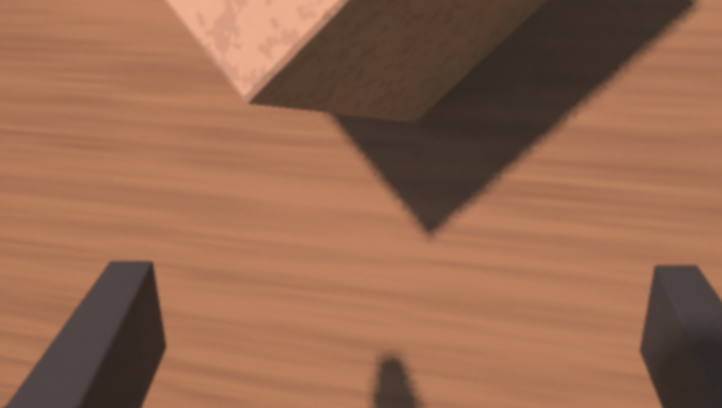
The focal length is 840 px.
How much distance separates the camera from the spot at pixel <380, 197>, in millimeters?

209

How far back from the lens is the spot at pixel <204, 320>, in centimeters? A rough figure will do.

23

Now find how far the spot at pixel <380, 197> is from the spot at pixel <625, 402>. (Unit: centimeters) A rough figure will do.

8

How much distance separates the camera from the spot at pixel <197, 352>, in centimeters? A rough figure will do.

23

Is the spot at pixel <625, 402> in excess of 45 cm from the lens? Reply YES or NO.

NO

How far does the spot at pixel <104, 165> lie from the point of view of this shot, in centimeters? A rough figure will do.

24

